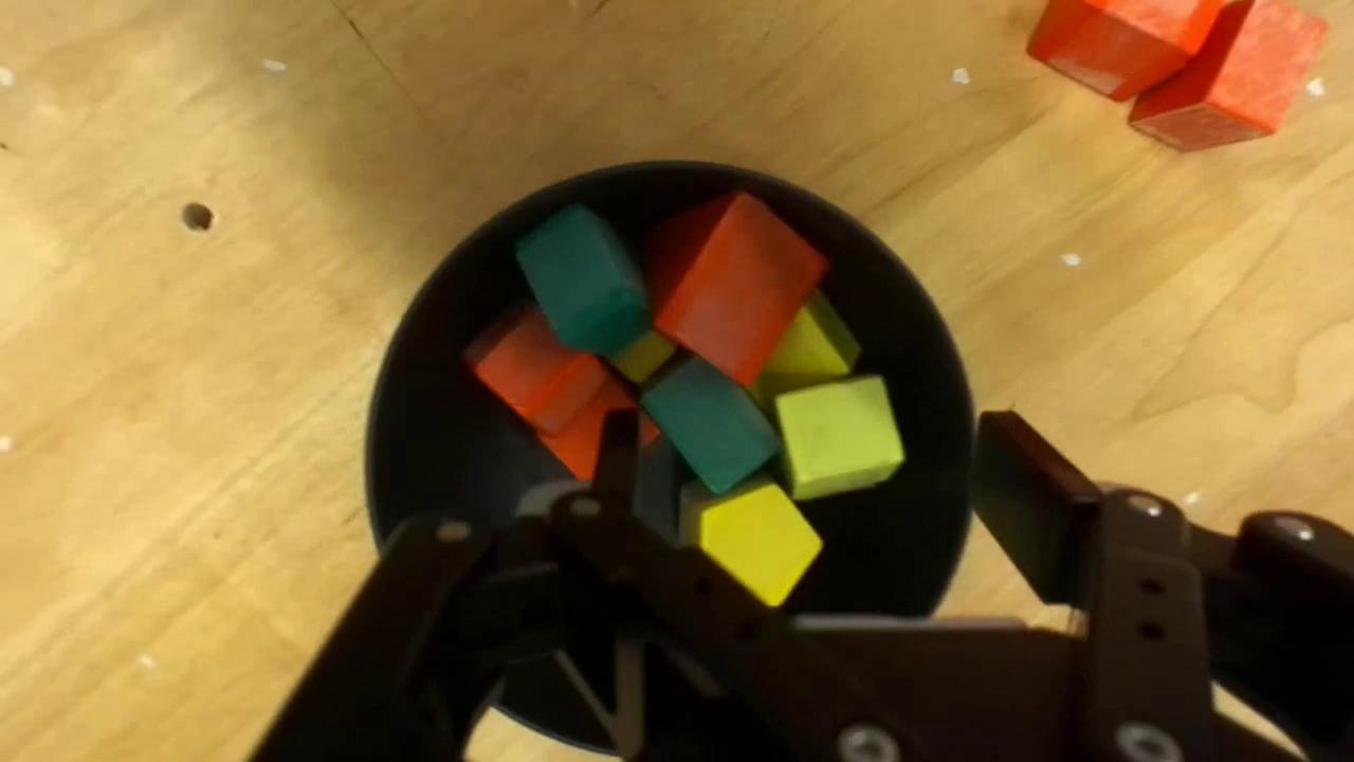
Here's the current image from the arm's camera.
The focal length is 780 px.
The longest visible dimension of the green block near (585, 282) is 4.3 centimetres.
